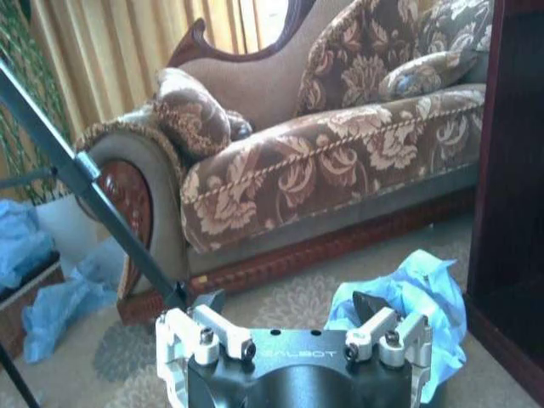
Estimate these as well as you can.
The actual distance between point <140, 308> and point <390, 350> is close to 1056 millimetres.
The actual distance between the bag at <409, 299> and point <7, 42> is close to 1925 millimetres.
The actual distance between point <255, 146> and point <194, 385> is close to 856 millimetres.
